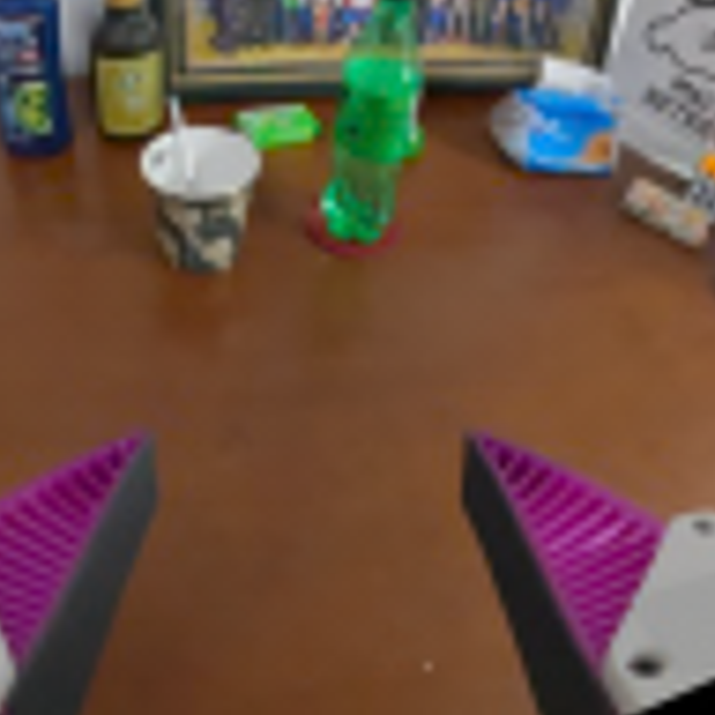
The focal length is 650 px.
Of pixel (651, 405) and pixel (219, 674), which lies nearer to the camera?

Pixel (219, 674)

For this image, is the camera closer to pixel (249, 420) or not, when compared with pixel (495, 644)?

No

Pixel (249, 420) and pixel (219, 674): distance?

185 mm

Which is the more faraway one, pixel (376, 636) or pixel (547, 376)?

Pixel (547, 376)

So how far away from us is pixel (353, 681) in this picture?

359 mm

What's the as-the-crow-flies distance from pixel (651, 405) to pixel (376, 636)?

299 mm

